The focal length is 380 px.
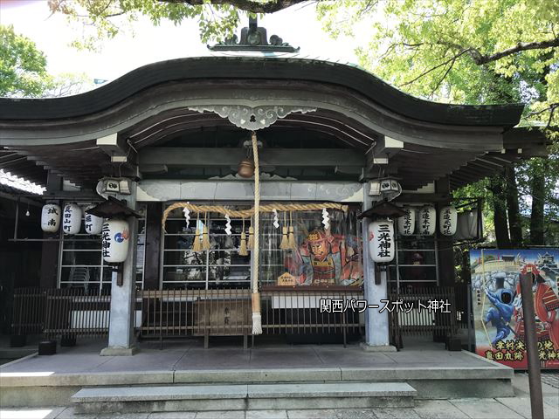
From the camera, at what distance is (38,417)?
5.29 meters

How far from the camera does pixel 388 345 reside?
723 cm

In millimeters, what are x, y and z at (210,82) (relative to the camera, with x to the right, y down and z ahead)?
(-1079, -1999, 5953)

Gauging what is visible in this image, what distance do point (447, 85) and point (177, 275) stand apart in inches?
505

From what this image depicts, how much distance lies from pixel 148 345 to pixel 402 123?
668cm

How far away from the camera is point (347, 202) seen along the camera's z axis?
302 inches

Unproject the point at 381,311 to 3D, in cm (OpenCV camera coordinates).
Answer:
(194, 194, 721)

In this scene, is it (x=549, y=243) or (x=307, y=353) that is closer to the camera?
(x=307, y=353)

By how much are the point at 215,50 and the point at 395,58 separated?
7.74 meters

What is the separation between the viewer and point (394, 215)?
6965mm

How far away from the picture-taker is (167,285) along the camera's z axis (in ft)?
29.7

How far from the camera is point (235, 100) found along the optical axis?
6.13m

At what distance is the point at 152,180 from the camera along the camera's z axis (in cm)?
742

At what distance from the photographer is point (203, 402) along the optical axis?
544cm

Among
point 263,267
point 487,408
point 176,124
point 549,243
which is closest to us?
point 487,408

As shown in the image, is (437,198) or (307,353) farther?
(437,198)

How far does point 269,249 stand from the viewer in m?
8.31

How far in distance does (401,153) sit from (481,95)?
8.36 m

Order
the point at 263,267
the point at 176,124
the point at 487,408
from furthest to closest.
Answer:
1. the point at 263,267
2. the point at 176,124
3. the point at 487,408

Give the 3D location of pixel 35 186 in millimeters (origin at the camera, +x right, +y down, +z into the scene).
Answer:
(-7767, -736, 12039)

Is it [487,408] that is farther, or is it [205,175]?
[205,175]

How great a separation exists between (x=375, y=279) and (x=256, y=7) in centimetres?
589

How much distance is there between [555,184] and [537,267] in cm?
737
